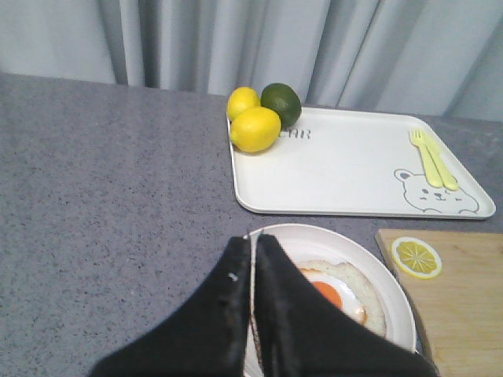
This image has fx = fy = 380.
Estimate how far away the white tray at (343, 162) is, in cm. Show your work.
Physical size ≈ 37.7 cm
Edge pixels: (231, 159), (462, 165)
Apparent size = √((462 − 231)² + (165 − 159)²) = 231 px
Distance = focal length × physical size / apparent size = 380 × 37.7 / 231 = 62.0 cm
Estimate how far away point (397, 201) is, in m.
0.549
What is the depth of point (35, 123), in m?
0.560
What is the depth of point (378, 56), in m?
0.710
